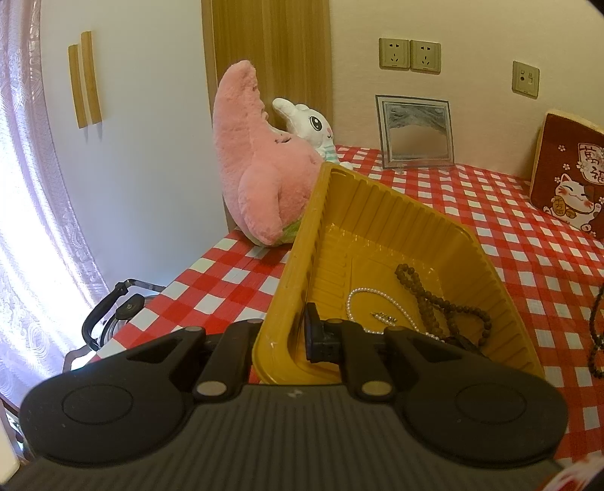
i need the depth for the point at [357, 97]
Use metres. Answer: About 0.725 metres.
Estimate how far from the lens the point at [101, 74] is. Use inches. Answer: About 16.0 inches.
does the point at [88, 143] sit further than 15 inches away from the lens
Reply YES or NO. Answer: YES.
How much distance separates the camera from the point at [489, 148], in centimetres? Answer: About 62.4 centimetres.
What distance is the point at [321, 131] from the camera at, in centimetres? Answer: About 47.6 centimetres.
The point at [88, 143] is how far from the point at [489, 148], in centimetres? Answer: About 107.0 centimetres.
